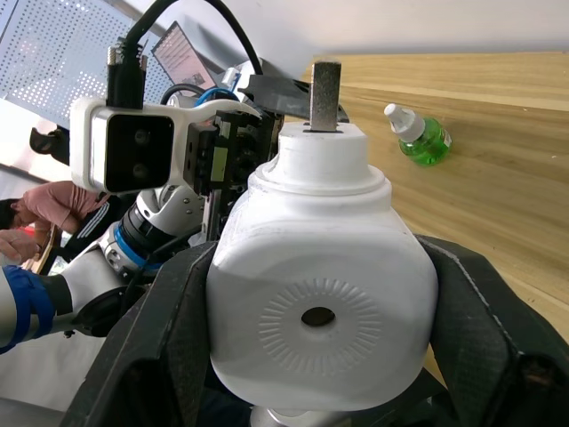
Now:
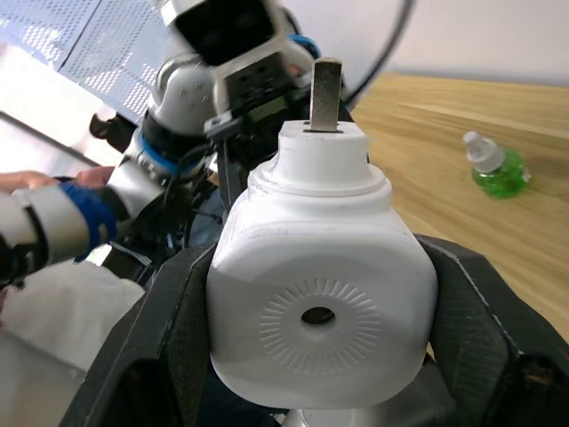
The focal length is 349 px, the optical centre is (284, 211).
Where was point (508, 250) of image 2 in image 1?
[439, 214]
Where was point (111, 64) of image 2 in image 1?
[41, 73]
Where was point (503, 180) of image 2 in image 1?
[428, 147]
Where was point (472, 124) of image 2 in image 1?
[398, 96]
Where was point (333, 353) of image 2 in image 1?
moved
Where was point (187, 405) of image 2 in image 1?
on the gripper
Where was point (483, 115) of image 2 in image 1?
[407, 86]
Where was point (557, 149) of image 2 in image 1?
[473, 112]
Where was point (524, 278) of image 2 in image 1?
[454, 239]
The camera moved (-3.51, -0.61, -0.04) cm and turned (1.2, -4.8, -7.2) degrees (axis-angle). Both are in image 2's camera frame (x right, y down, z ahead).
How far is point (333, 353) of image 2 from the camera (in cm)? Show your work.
Same point in image 1: it moved, so can't triangulate
Depth by eye ≈ 8.7 cm
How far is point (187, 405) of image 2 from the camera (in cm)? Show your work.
Same point in image 1: it moves with the camera, so can't triangulate
Depth by eye ≈ 6.7 cm
